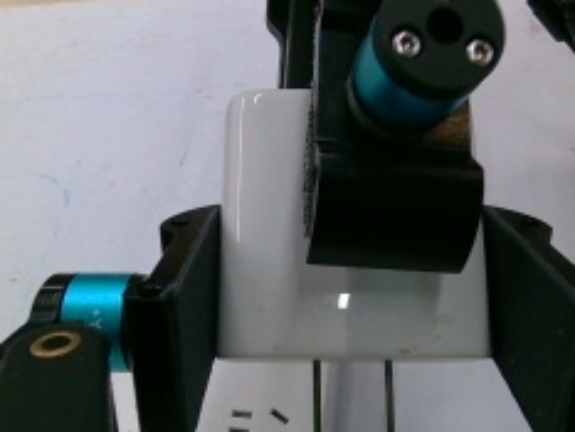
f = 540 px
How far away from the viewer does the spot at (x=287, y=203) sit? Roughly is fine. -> ~10 cm
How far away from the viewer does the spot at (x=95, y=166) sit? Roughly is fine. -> ~33 cm
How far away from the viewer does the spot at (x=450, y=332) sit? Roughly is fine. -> ~10 cm
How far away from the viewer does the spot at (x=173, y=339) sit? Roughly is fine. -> ~7 cm
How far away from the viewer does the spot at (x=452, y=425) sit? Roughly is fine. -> ~21 cm
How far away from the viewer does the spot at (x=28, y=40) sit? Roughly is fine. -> ~44 cm
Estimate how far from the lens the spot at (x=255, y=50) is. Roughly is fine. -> ~38 cm
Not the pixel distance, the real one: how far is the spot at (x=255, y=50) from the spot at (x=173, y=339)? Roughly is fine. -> ~33 cm
